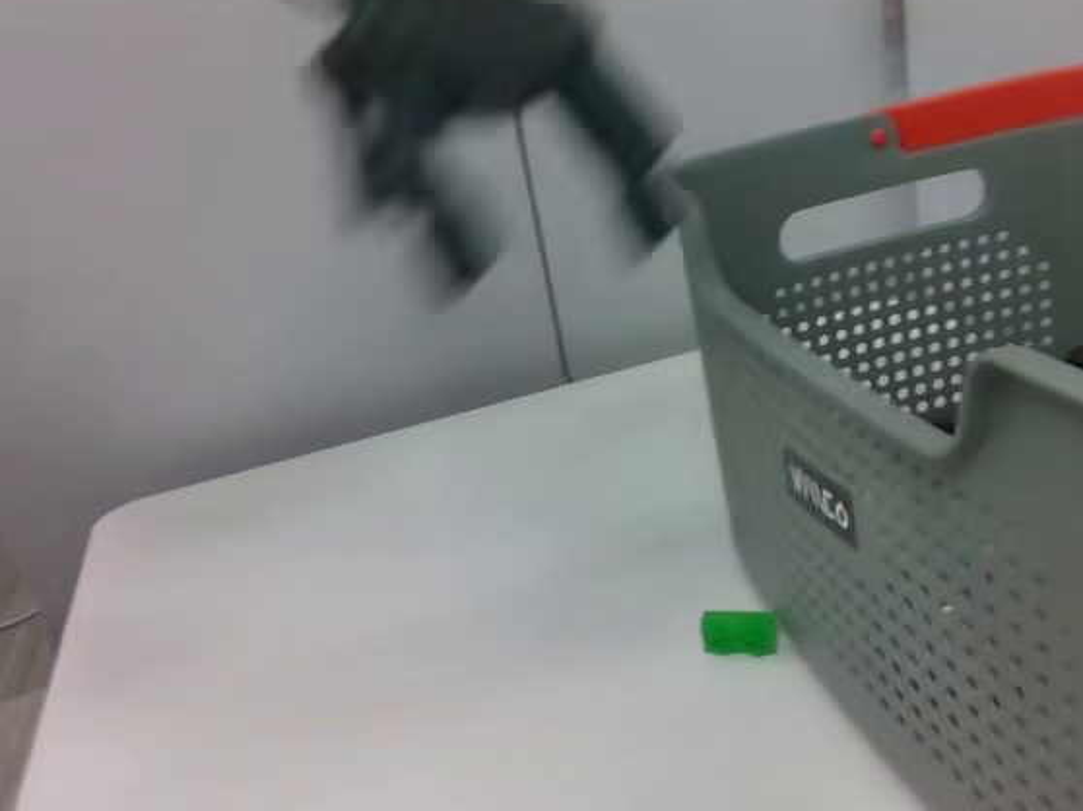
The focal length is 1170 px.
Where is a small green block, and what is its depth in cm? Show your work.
Location: (730, 631)
Endpoints: (703, 633), (777, 633)
Size in pixels = 777 - 703 = 74 px
Physical size: about 3.1 cm
Depth = focal length * physical size / size in pixels = 1170 * 3.1 / 74 = 49.0 cm
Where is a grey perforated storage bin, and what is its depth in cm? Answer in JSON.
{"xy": [1012, 588], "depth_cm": 30.4}
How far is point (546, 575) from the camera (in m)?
0.585
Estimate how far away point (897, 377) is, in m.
0.589
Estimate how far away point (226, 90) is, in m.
0.720
